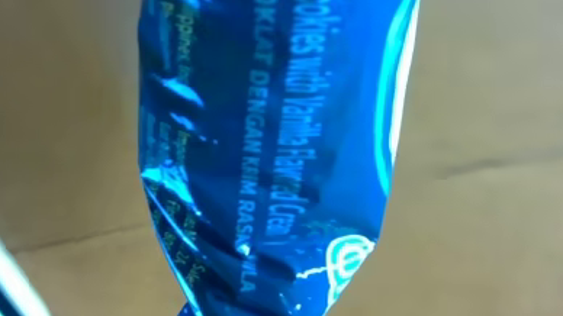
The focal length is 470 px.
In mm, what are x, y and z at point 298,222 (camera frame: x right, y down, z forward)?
(2, 9, 67)

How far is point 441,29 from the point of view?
0.16m

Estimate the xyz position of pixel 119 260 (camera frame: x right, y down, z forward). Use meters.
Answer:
(-0.088, 0.055, 0.250)

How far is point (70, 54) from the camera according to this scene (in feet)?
0.59

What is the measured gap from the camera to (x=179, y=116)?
6.5cm

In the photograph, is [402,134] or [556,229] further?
[556,229]

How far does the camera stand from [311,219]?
0.220ft

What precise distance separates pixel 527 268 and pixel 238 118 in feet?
0.69

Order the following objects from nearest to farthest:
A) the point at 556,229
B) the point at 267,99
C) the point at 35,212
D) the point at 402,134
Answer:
the point at 267,99, the point at 402,134, the point at 556,229, the point at 35,212

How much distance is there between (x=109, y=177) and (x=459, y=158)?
0.502 ft

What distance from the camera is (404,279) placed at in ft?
0.78

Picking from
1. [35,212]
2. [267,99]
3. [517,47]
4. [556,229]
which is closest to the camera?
[267,99]

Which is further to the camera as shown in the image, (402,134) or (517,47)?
(402,134)

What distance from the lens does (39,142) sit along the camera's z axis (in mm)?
205

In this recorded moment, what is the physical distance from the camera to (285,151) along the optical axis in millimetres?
64

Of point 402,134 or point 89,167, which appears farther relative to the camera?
point 89,167

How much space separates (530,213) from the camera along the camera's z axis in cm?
20.6

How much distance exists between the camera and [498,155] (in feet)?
0.62

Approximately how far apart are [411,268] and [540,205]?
6.5 cm

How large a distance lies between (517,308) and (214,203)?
0.750 feet

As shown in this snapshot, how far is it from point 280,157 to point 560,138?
0.521 feet

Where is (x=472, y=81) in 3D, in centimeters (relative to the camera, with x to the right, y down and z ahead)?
(6.8, -2.7, 17.2)

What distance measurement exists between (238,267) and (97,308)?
249 millimetres
